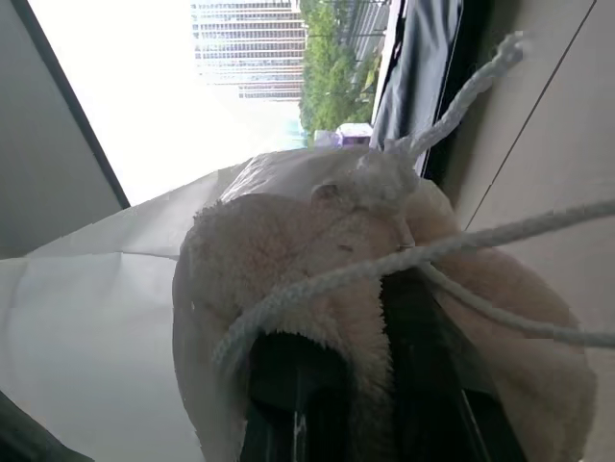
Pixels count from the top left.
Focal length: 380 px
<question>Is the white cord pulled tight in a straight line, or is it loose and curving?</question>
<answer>The white cord is loose and curving.</answer>
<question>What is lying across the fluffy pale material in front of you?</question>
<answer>A white cord is lying across the fluffy pale material.</answer>
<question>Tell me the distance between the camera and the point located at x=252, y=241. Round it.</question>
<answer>0.07 meters.</answer>
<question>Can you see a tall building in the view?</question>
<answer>Yes, a tall building with many floors is visible outside.</answer>
